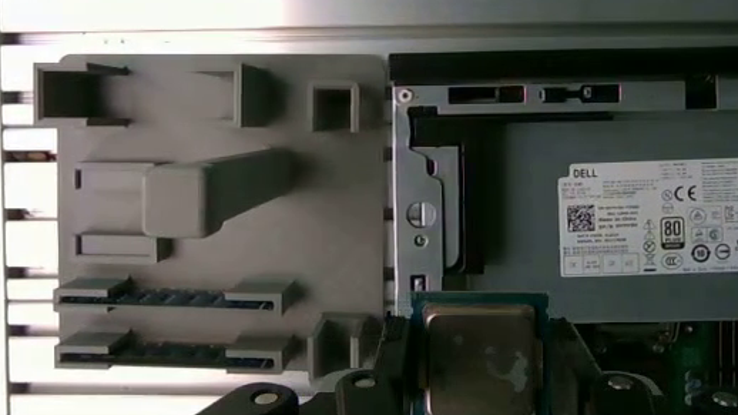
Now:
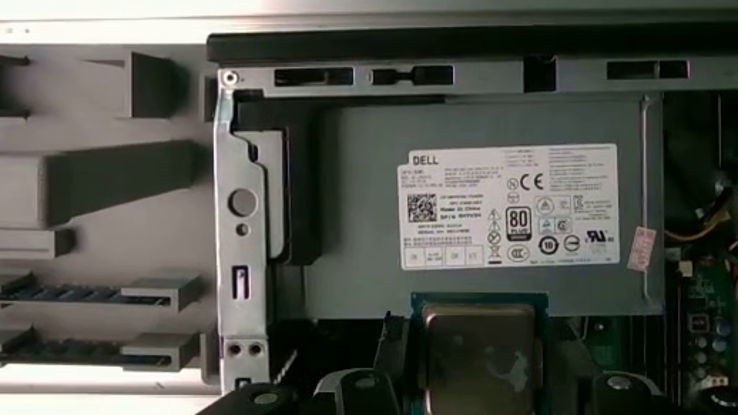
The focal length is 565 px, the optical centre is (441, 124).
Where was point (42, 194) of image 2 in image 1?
[202, 205]
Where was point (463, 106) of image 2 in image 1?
[621, 122]
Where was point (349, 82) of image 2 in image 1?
[520, 99]
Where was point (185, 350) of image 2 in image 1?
[287, 352]
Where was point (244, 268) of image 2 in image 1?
[421, 277]
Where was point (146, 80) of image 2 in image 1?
[250, 90]
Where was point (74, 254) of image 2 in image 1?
[172, 259]
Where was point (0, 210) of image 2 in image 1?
[162, 220]
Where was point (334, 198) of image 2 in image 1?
[497, 210]
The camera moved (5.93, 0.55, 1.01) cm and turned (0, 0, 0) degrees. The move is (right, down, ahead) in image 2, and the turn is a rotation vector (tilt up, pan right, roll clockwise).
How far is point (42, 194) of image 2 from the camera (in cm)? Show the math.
In image 1: (202, 205)
Lens distortion: small
Without the rotation = (202, 205) rotated by (0, 0, 0) degrees = (202, 205)
Disparity in x = 202 - 42 = 160 px
Pixels from centre = 202 - 441 = -239 px
Depth = (focal length · move right - pixels from centre · move ahead) / disparity = (565 · 5.93 - (-239) · 1.01) / 160 = (3350.45 - (-241.39)) / 160 = 3591.84 / 160 = 22.4 cm
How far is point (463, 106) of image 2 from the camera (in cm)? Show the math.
In image 1: (621, 122)
Lens distortion: small
Without the rotation = (621, 122) rotated by (0, 0, 0) degrees = (621, 122)
Disparity in x = 621 - 463 = 158 px
Pixels from centre = 621 - 441 = 180 px
Depth = (focal length · move right - pixels from centre · move ahead) / disparity = (565 · 5.93 - 180 · 1.01) / 158 = (3350.45 - 181.8) / 158 = 3168.65 / 158 = 20.1 cm
